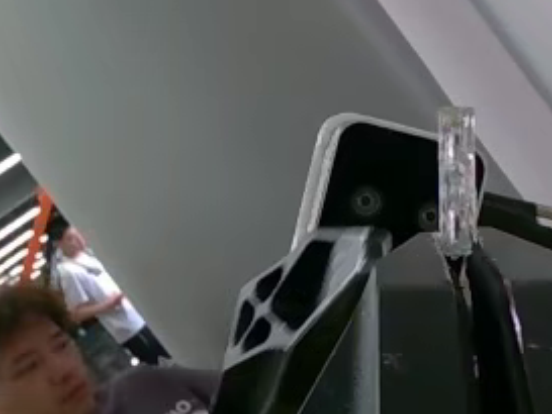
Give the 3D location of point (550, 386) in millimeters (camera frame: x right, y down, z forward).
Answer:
(22, 15, 63)

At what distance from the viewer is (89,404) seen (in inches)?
41.61

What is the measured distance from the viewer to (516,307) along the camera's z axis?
0.229 ft

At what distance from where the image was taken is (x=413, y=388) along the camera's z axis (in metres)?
0.064

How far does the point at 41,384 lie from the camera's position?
1033 millimetres

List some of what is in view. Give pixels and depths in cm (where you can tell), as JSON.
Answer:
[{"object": "clear cover", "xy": [451, 174]}, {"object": "person", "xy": [43, 392], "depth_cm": 103.2}]

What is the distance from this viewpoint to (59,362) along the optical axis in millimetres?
1047

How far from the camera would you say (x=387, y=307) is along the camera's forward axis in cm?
7.2

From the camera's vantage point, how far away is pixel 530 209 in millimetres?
192

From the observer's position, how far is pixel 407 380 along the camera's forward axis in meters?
0.064
